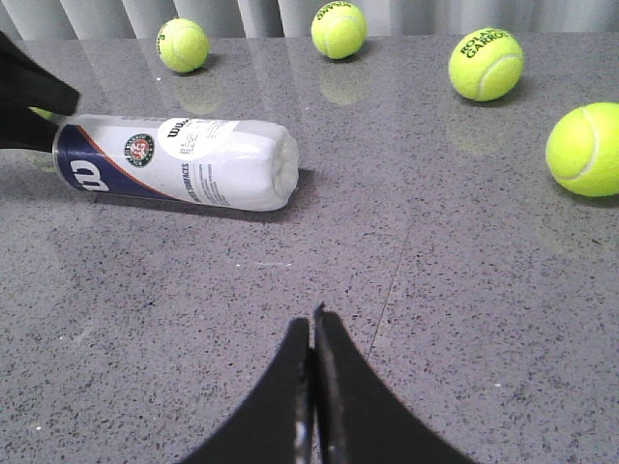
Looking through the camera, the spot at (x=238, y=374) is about 29.2 centimetres away.
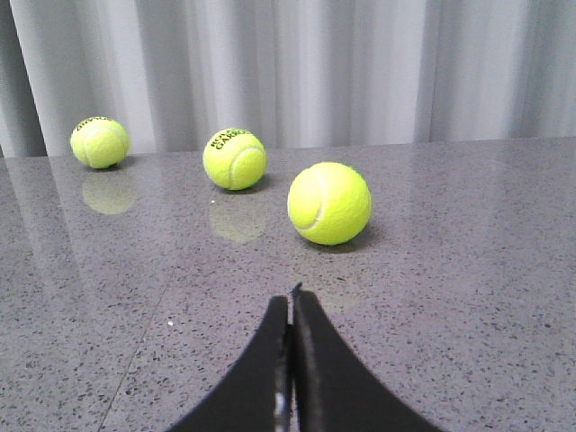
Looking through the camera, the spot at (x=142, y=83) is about 61.4 centimetres away.
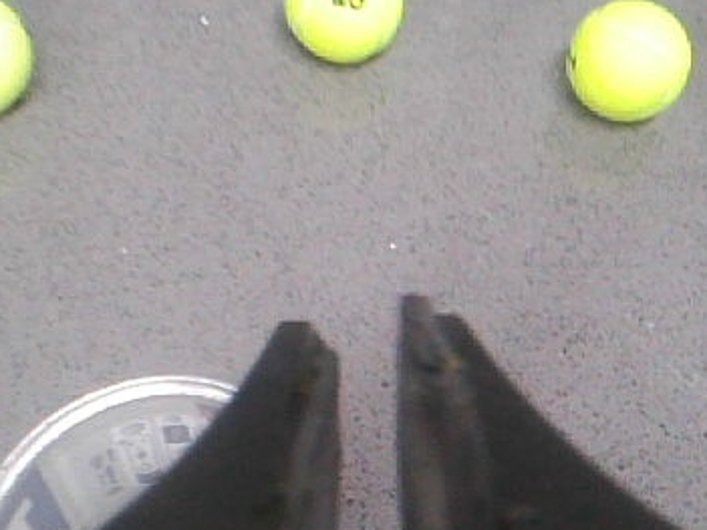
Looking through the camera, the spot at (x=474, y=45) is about 57.9 centimetres away.
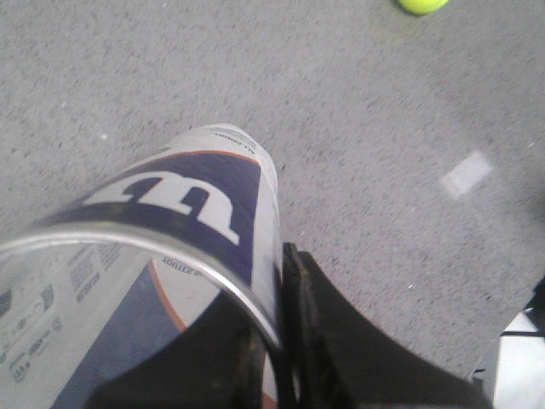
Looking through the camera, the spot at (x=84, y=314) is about 14.2 centimetres away.
